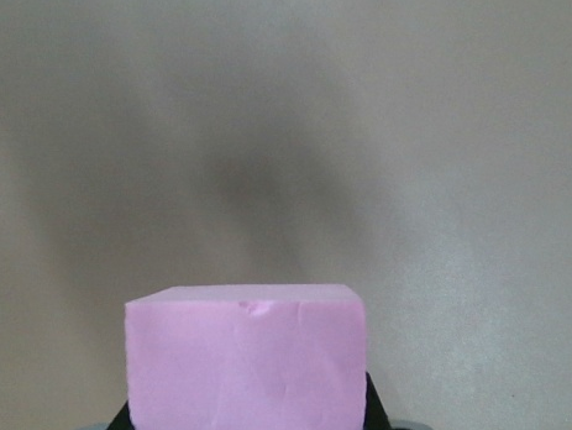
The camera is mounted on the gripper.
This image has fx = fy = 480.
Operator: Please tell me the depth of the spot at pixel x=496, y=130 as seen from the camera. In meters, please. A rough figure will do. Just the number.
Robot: 0.36
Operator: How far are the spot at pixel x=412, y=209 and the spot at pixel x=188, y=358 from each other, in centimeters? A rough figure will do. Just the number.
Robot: 28
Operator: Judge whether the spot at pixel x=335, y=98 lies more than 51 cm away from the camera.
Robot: Nope.
